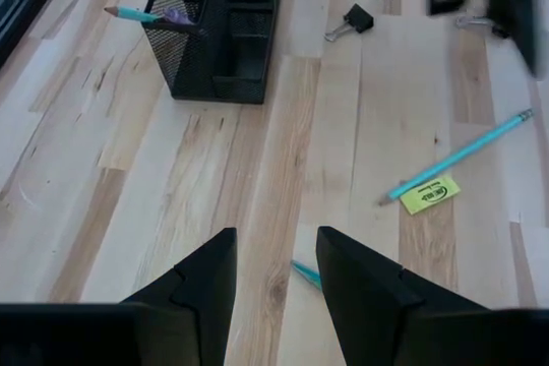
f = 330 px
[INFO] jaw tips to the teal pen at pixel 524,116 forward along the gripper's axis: 23.3 centimeters.
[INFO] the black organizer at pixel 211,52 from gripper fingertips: 27.0 centimeters.
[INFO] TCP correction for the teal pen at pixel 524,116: 26.2 centimeters to the right, 1.0 centimeters up.
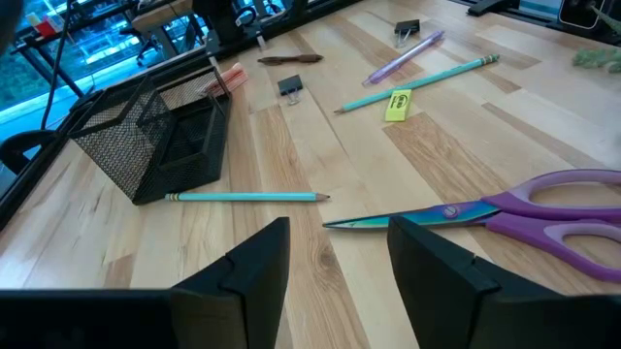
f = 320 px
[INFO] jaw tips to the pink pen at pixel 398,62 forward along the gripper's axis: 33.2 centimeters.
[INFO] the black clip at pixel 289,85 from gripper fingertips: 36.6 centimeters.
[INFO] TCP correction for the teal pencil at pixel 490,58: 18.4 centimeters to the right, 6.2 centimeters up.
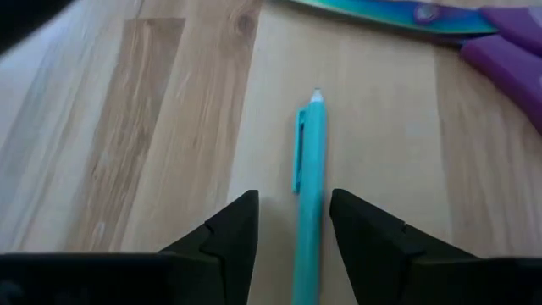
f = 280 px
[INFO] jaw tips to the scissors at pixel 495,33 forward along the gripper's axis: 3.4 centimeters.
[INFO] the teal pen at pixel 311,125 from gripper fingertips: 3.5 centimeters.
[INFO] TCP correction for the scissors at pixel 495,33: 8.7 centimeters to the right, 6.5 centimeters up.
